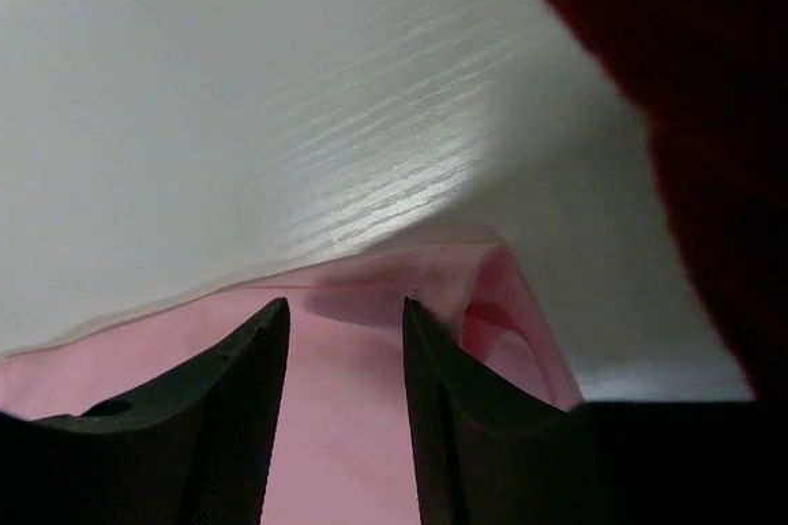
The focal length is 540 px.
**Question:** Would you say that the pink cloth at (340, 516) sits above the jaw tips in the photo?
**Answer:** No.

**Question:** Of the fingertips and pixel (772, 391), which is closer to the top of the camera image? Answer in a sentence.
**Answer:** The fingertips are nearer the top of the camera image than pixel (772, 391).

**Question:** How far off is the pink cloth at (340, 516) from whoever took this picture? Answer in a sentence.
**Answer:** In this image, the depth of the pink cloth at (340, 516) is roughly 192 mm.

